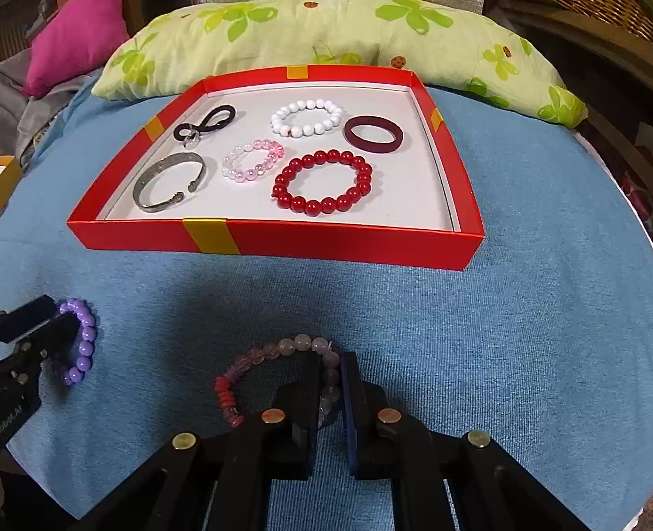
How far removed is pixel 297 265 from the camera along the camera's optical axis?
0.153 metres

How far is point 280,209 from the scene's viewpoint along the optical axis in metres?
0.173

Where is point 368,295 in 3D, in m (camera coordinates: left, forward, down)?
(-0.021, 0.142, 0.015)

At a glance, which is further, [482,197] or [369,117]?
[369,117]

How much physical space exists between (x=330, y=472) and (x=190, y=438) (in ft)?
0.213

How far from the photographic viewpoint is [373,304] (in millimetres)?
139

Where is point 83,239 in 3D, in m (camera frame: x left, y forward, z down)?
(0.179, 0.156, -0.023)

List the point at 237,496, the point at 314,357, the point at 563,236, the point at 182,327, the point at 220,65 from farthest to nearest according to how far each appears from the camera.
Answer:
the point at 220,65
the point at 563,236
the point at 182,327
the point at 314,357
the point at 237,496

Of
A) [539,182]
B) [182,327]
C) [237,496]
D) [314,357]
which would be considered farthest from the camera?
[539,182]

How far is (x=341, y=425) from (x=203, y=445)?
0.208 ft

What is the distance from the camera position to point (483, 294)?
14.1 cm

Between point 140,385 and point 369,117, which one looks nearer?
point 140,385

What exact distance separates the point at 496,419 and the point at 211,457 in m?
0.119

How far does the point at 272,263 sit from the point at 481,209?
0.491 ft

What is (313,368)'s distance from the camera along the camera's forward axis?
102 mm

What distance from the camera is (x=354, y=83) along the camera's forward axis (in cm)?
29.4

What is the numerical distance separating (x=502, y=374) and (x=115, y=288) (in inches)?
8.92

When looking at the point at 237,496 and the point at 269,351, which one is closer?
the point at 237,496

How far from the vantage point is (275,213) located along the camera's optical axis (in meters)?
0.172

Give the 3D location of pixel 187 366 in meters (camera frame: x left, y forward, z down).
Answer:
(0.067, 0.122, 0.048)

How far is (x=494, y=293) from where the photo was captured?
142mm

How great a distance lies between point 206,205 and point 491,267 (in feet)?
0.606

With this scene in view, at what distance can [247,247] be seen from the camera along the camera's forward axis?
0.150 m
